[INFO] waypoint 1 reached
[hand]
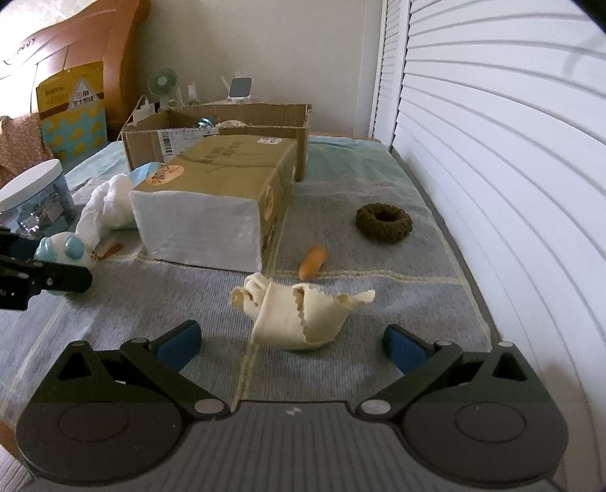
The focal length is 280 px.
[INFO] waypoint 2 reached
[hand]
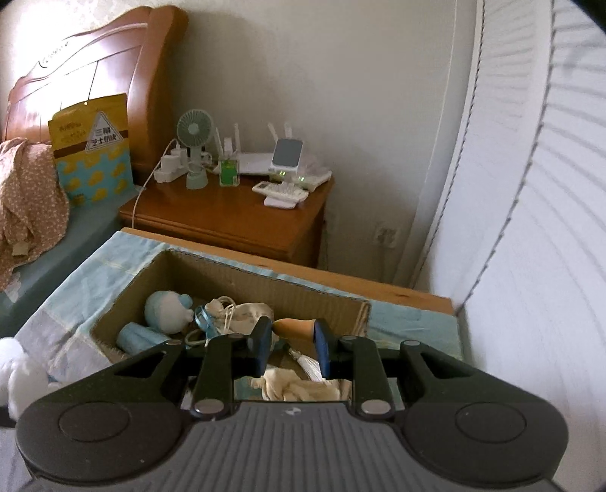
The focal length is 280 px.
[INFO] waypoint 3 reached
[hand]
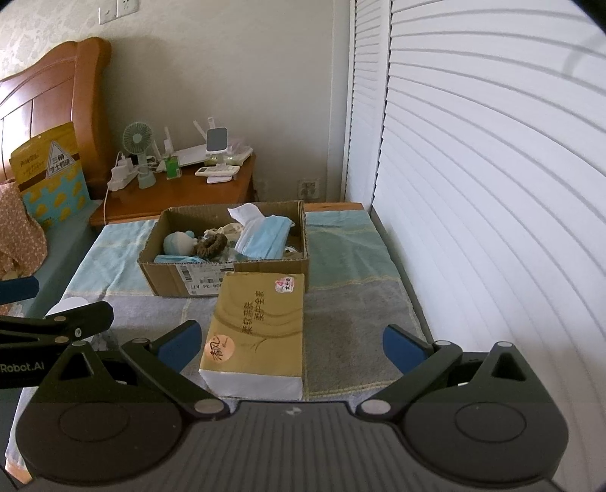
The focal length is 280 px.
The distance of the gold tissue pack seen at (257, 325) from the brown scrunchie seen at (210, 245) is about 6.7in.
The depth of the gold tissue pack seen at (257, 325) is 10.6in.
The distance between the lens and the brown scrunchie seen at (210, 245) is 15.4in.
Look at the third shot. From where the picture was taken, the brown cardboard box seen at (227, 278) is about 12.6in away.
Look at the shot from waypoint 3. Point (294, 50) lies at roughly 29.7in from the camera.
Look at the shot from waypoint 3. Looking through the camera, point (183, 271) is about 13.3in away.
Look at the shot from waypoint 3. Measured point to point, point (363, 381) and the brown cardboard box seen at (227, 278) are 7.5in apart.
